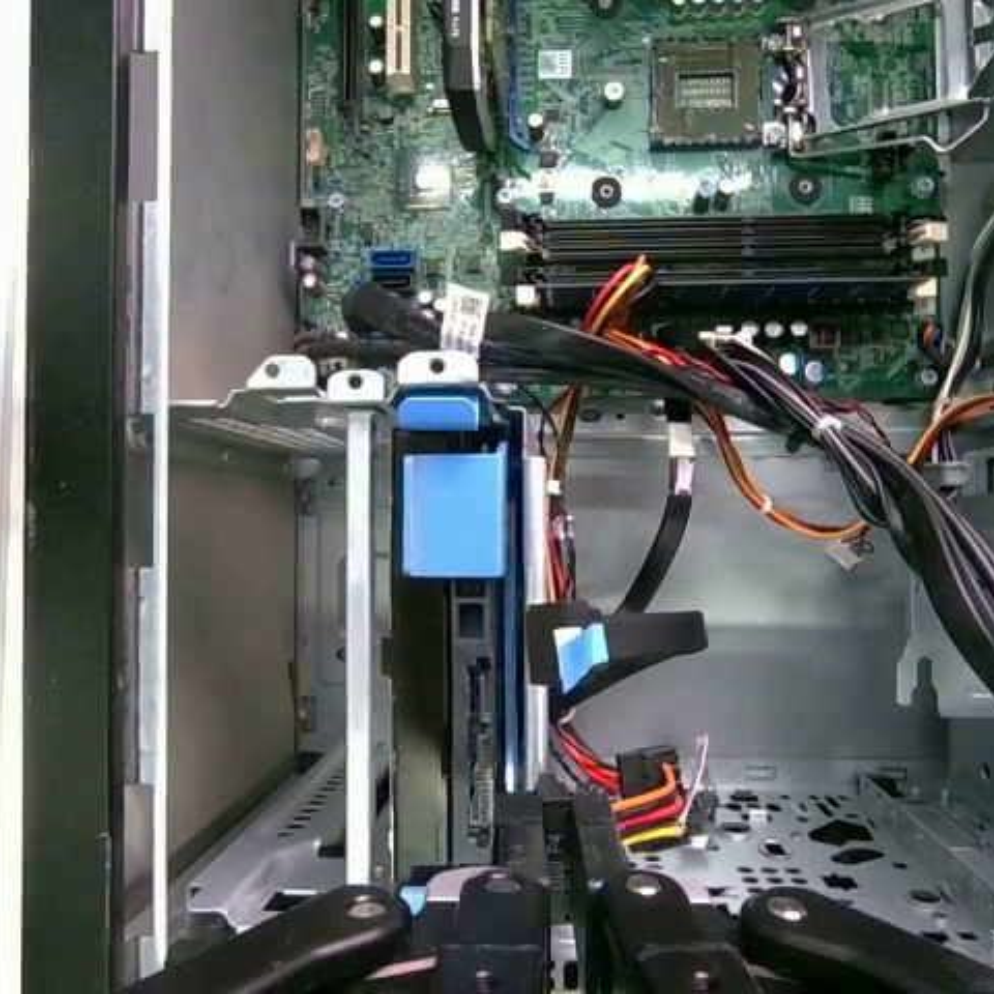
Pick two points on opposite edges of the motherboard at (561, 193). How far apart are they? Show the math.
Actual size ≈ 24.2 cm
Edges: (302, 187), (938, 203)
Size in the image = √((938 − 302)² + (203 − 187)²) = 636 px
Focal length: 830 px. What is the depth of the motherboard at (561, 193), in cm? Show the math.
Depth = focal length × actual size ÷ size in the image = 830 × 24.2 ÷ 636 = 31.6 cm
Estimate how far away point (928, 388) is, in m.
0.30
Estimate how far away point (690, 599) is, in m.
0.33
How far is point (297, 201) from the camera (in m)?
0.32
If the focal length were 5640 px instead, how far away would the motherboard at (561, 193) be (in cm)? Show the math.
Depth = focal length × actual size ÷ size in the image = 5640 × 24.2 ÷ 636 = 214.6 cm
